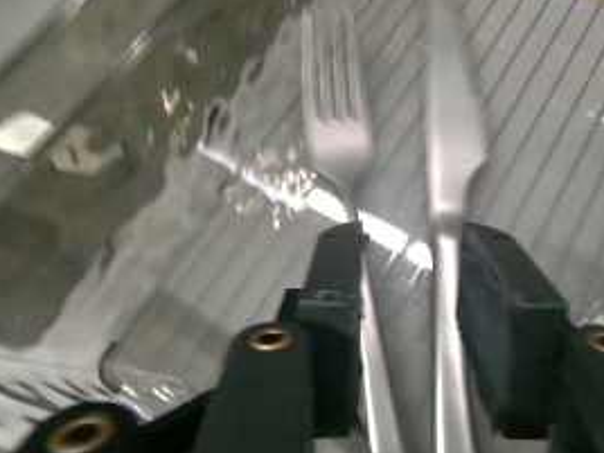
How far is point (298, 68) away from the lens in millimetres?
205

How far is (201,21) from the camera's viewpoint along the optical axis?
0.492ft

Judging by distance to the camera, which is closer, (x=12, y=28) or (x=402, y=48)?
(x=402, y=48)

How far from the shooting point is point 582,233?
16.0 cm

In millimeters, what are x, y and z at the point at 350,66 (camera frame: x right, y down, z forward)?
(20, -65, 197)

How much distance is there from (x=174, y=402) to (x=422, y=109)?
0.140m

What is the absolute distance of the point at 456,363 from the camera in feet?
0.472

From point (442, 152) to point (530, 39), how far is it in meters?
0.066

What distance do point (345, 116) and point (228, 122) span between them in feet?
0.144

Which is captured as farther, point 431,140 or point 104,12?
point 431,140

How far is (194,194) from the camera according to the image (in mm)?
187

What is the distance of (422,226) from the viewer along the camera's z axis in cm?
17.4

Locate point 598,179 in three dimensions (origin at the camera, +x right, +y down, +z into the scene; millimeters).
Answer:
(107, -17, 165)

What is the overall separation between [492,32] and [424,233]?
0.309ft

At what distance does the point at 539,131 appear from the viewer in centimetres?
17.7

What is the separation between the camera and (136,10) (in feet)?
0.458

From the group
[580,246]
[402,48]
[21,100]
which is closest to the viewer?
[21,100]
